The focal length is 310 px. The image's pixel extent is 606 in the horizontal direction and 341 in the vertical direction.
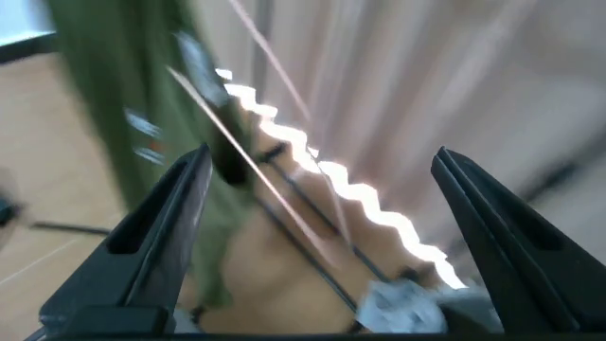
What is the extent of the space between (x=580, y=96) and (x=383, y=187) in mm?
643

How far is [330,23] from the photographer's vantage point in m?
0.86

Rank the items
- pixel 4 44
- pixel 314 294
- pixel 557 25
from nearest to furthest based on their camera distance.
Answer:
pixel 557 25 < pixel 314 294 < pixel 4 44

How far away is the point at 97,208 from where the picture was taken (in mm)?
1109

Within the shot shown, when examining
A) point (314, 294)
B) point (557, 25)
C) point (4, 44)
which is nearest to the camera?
point (557, 25)

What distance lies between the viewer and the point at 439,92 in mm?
782

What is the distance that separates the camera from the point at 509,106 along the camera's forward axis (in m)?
0.70

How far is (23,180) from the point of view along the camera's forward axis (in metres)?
1.13

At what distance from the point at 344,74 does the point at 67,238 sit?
3.517 feet

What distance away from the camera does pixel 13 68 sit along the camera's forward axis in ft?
4.67

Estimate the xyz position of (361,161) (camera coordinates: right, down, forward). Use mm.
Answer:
(212, -40, 1144)

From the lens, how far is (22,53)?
58.48 inches

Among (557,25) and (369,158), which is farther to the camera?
(369,158)

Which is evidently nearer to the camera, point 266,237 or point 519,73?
point 519,73

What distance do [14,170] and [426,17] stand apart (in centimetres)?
149.6

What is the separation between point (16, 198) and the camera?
3.590ft

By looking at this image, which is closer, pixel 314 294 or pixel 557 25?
pixel 557 25

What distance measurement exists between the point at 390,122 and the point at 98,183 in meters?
1.10

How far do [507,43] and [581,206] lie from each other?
459mm

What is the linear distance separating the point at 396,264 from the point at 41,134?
151.6 cm

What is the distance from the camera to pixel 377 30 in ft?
2.57

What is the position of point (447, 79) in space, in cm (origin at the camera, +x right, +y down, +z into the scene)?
(34.9, -22.8, 74.9)

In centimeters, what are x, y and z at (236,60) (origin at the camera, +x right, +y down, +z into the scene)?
(-27.5, -45.6, 124.3)
